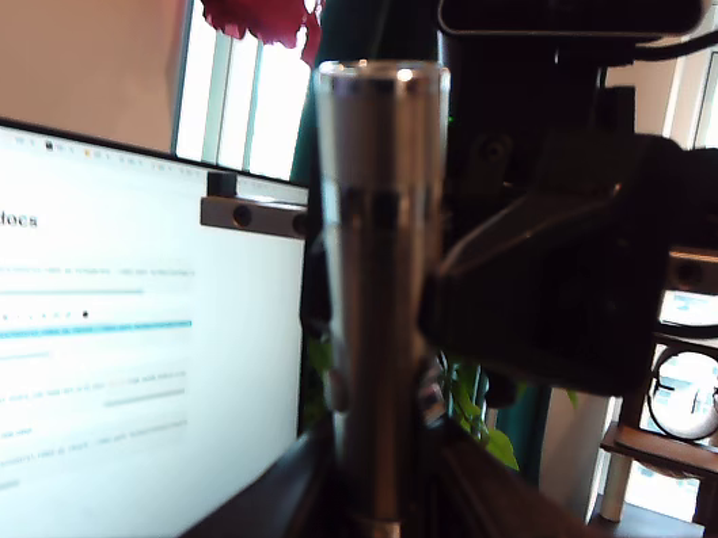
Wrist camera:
quick q: the surface at (78,534) farther from cam than the surface at (26,27)? True or false? Answer: false
Find the distance between the surface at (578,26) and the camera. Use a full sentence. Answer: The image puts the surface at (578,26) at a depth of 191mm.
What's the range from the camera to the surface at (12,460)? Use a full sentence. Answer: The surface at (12,460) appears at a camera distance of 394mm.
Compared with the surface at (615,347), is the surface at (250,298) closer to the camera? True or false? Answer: false
What's the distance to the surface at (626,255) from the camera position? Use a full sentence. Answer: The camera is separated from the surface at (626,255) by 145mm.
What's the 3D distance the surface at (12,460) to the surface at (626,255)? Use a full sentence. Answer: The 3D distance between the surface at (12,460) and the surface at (626,255) comes to 399mm.
Could you work out the distance between the surface at (250,298) and the surface at (26,27)? Use a full sentence. Answer: Going straight from the surface at (250,298) to the surface at (26,27) covers 280mm.
